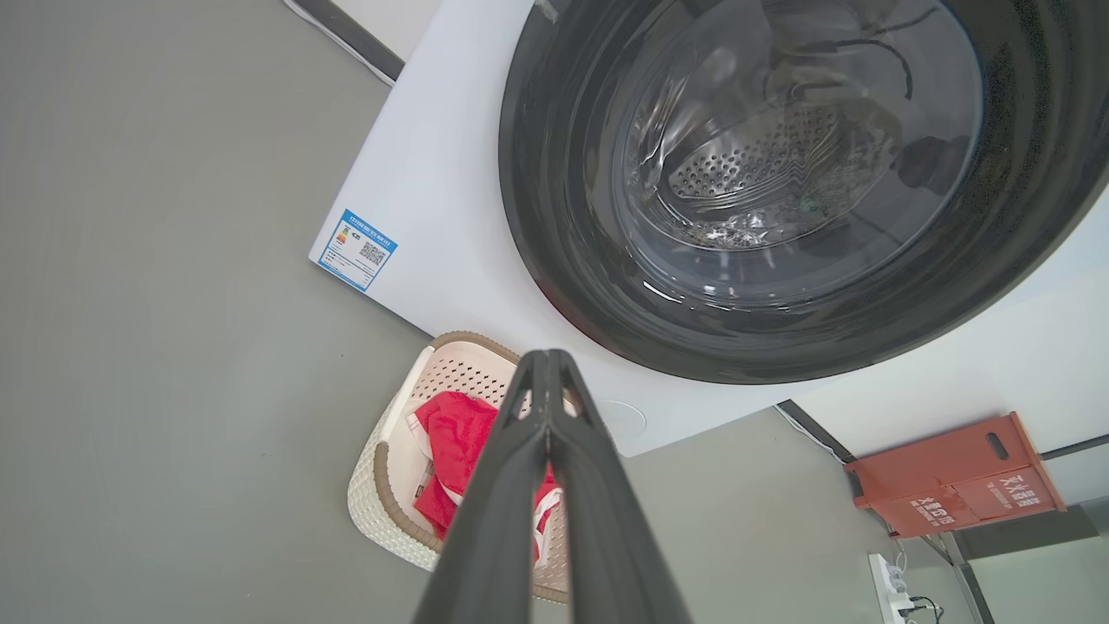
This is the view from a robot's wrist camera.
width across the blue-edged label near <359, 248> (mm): 69
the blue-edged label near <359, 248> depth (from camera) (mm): 523
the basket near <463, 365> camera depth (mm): 533
